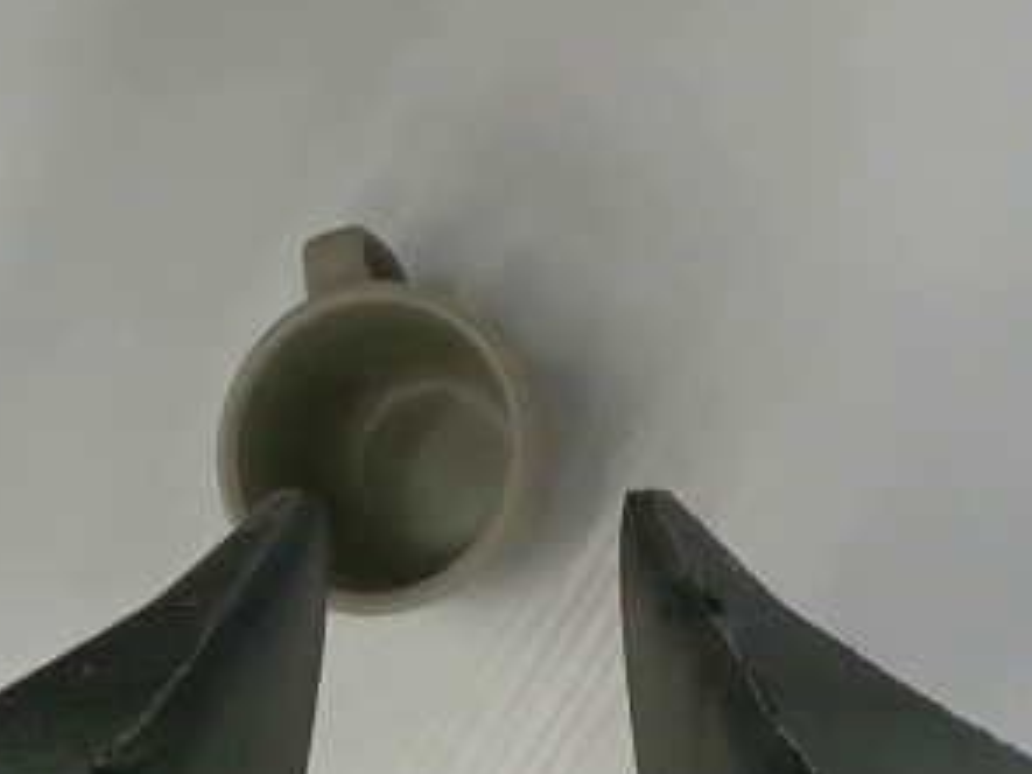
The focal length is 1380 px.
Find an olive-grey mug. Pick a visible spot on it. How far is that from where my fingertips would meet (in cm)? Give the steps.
Where the fingertips would meet: pixel (469, 516), depth: about 14.9 cm
Olive-grey mug: pixel (376, 404), depth: about 31.9 cm
Forward = object depth - fingertip depth = 31.9 - 14.9 = 17.0 cm
Right of the fingertips: about -2.6 cm
Down from the fingertips: about -0.3 cm
Straight-line distance = sqrt(forward^2 + right^2 + down^2) = sqrt(17.0^2 + (-2.6)^2 + (-0.3)^2) = 17.2 cm
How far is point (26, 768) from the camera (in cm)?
7.6
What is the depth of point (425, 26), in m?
0.348
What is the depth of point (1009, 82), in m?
0.312
